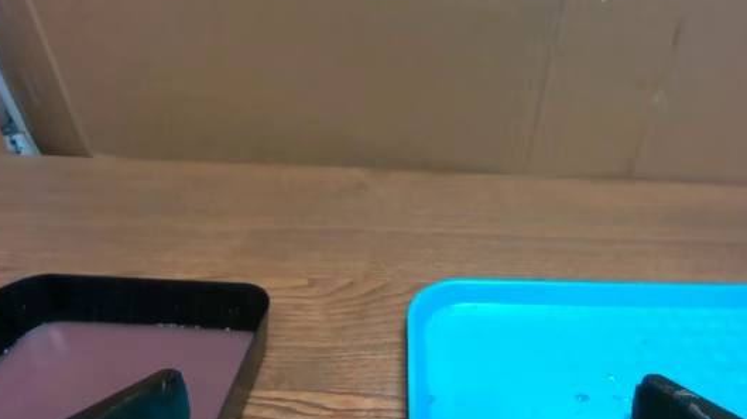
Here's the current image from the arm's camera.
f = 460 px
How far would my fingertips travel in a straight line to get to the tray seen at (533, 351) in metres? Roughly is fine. 0.26 m.
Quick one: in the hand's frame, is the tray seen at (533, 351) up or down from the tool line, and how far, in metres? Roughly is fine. 0.15 m down.
